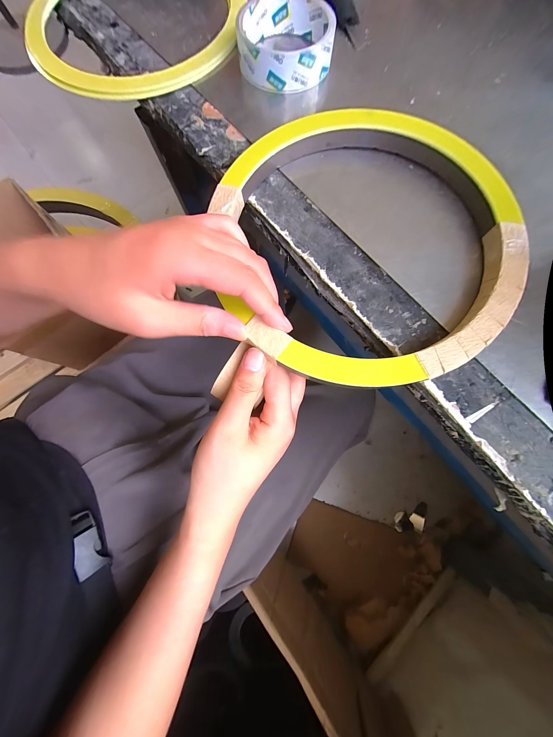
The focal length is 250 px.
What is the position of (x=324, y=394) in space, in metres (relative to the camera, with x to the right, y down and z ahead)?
(0.073, 0.039, 0.382)

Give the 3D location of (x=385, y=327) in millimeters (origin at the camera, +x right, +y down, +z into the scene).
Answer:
(80, -30, 184)

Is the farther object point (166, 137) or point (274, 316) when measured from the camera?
point (166, 137)

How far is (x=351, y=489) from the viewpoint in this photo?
0.85 metres

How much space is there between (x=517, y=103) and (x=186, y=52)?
12.48 inches

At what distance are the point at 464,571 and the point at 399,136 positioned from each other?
3.513ft

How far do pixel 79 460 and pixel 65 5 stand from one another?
47.5cm

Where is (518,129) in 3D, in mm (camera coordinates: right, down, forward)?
(219, -217, 227)

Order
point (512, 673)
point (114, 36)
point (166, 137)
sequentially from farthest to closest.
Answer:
point (512, 673) > point (166, 137) > point (114, 36)

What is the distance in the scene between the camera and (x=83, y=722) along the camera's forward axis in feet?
0.54

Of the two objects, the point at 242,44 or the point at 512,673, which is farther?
the point at 512,673

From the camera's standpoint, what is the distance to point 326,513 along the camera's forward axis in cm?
83.0

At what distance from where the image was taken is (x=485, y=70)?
0.24m

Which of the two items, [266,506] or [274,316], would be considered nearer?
[274,316]

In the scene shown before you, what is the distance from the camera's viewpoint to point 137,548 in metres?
0.24

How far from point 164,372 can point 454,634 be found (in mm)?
956

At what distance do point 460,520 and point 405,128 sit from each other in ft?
3.34

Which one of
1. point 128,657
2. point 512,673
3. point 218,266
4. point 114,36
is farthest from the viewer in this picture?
point 512,673

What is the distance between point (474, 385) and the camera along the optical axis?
0.567 feet

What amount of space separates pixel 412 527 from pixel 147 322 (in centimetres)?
100.3

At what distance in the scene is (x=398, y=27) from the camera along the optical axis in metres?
0.24

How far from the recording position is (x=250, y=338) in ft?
0.55

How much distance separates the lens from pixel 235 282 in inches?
5.63
